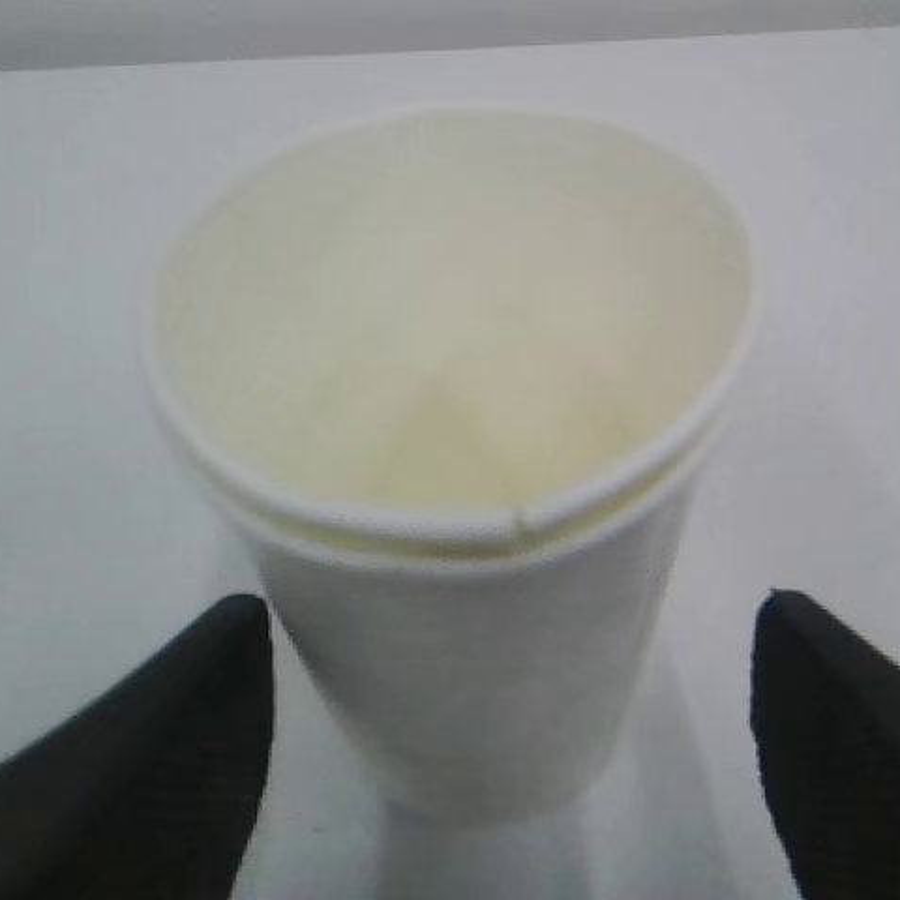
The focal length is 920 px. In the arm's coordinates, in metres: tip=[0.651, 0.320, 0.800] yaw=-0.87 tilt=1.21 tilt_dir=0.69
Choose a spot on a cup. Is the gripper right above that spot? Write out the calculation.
Cup: pixel (449, 338)
Spot straight below the gripper: (507, 785)
Offset right in the picture: about -0.010 m
Offset up in the picture: about 0.052 m
Picture right, in the arm's axes = (cos(yaw), sin(yaw)) = (cos(-0.87), sin(-0.87)) = (0.645, -0.764)
Picture up, in the arm's axes = (-sin(yaw), cos(yaw)) = (0.764, 0.645)
Move = offset right * picture right + offset up * picture up = -0.010 * (0.645, -0.764) + 0.052 * (0.764, 0.645) = (0.033, 0.041) m
New position = tip + move = (0.651, 0.320) + (0.033, 0.041) = (0.684, 0.361) m
Length of the move = sqrt(0.033^2 + 0.041^2) = 0.053 m
Lined up (within 0.02 m)? 0.053 >= 0.02, so no
